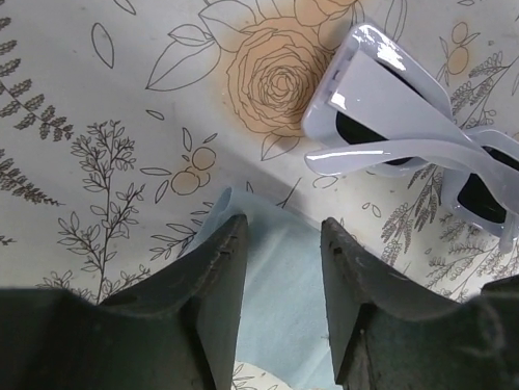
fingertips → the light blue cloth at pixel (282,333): 6.0 cm
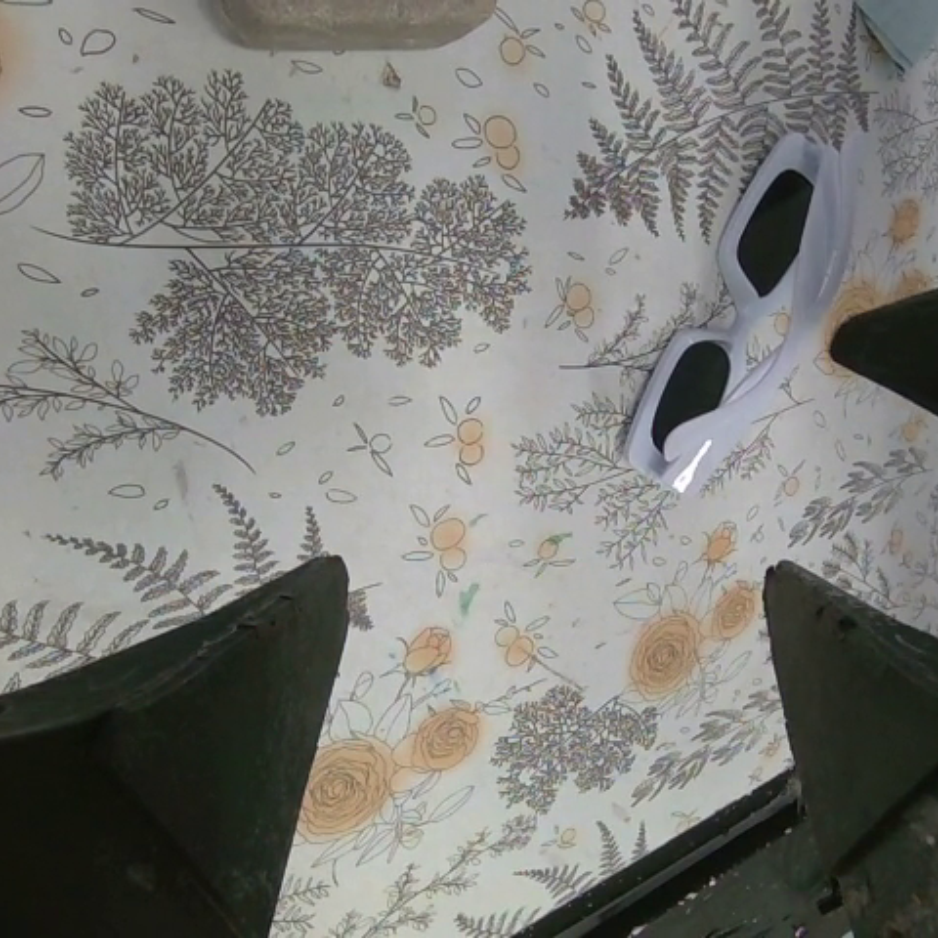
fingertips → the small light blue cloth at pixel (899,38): 29.4 cm
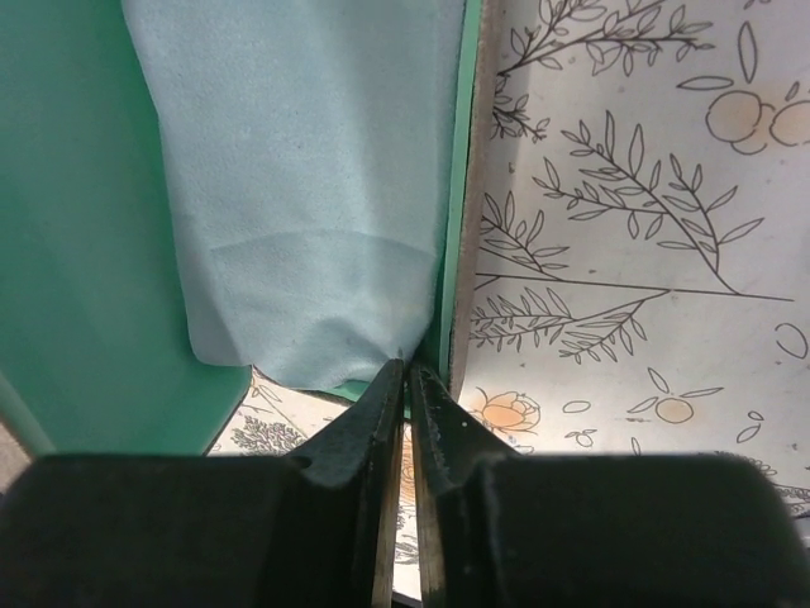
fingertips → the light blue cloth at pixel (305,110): 7.7 cm
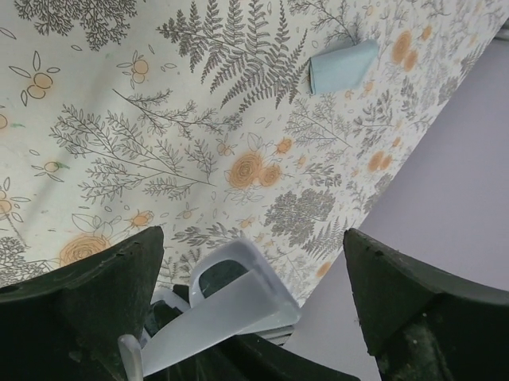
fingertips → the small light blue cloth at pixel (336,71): 23.7 cm
